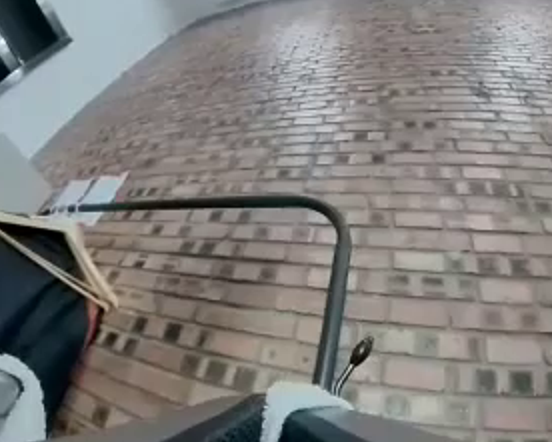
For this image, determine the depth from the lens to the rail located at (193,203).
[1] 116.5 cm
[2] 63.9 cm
2
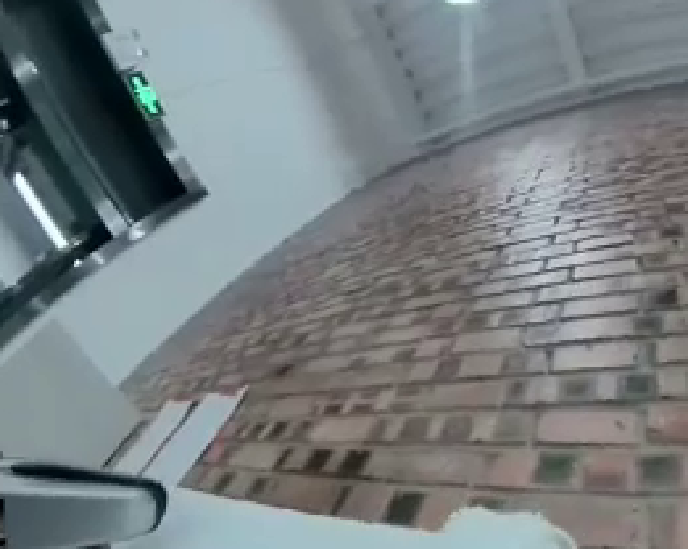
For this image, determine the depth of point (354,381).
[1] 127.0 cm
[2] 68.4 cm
2
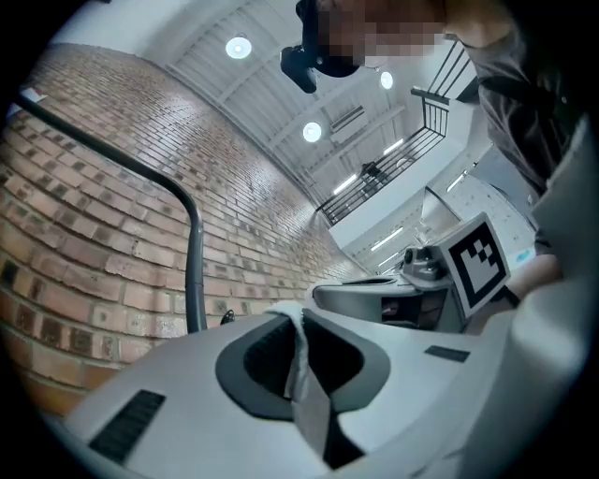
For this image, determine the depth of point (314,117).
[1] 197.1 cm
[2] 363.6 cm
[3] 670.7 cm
2
